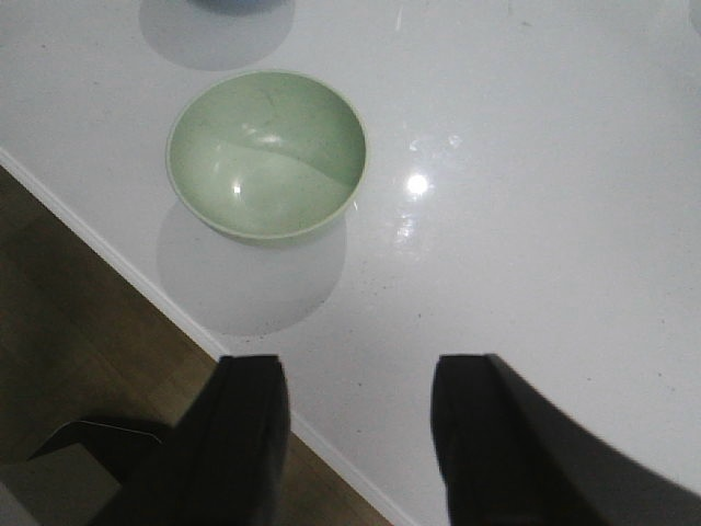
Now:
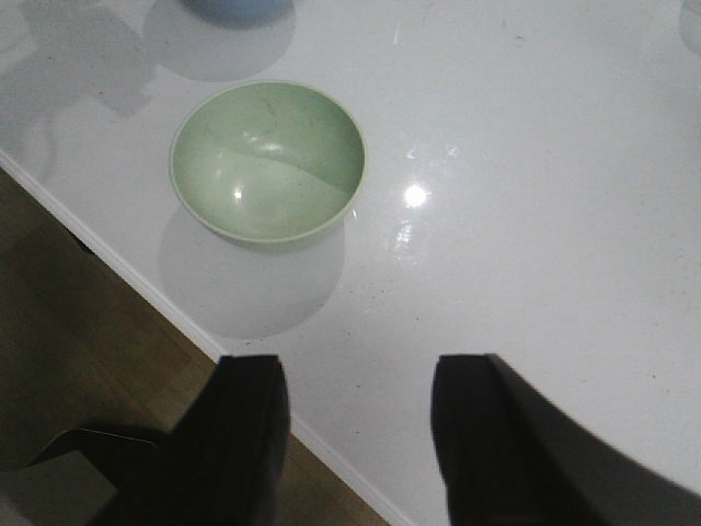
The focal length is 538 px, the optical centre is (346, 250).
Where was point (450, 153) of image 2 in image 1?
[454, 145]
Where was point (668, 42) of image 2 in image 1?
[678, 29]
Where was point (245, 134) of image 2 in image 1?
[244, 126]
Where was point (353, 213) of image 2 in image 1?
[354, 206]
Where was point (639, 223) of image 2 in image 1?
[647, 216]
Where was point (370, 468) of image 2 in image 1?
[372, 468]
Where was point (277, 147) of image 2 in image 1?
[277, 139]
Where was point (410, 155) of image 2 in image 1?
[412, 146]
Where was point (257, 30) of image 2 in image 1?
[256, 17]
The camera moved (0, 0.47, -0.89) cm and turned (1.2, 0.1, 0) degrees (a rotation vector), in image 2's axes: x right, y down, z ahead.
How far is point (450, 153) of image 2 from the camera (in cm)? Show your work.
Same point in image 1: (454, 145)
Lens distortion: small
Corrected for the turn = (454, 145) rotated by (-1.2, -0.1, 0) degrees = (453, 157)
Disparity in y = 157 − 153 = 4 px, too small to triangulate
Depth ≈ 45.2 cm
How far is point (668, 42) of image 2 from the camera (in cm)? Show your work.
Same point in image 1: (678, 29)
Lens distortion: small
Corrected for the turn = (678, 29) rotated by (-1.2, -0.1, 0) degrees = (674, 42)
Disparity in x = 674 − 668 = 6 px, too small to triangulate
Depth ≈ 52.4 cm
